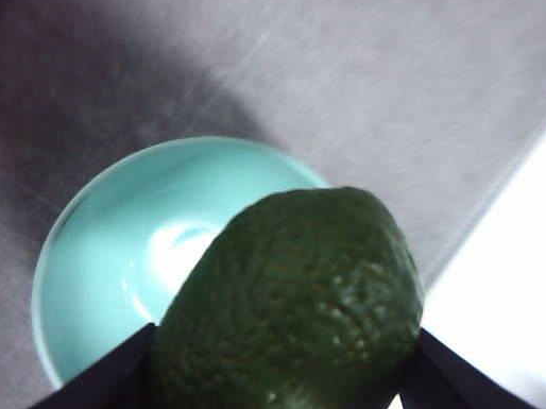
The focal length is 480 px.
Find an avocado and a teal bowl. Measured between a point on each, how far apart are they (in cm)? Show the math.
Avocado: at (285, 340), depth: about 8.3 cm
Teal bowl: at (126, 241), depth: about 20.2 cm
Offset in the image plane: about 6.5 cm
Depth offset = 20.2 - 8.3 = 11.9 cm
Distance = sqrt(offset in the image plane^2 + depth offset^2) = sqrt(6.5^2 + 11.9^2) = 13.6 cm
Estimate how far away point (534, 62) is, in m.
0.260
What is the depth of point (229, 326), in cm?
8.6
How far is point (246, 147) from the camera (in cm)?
17.6
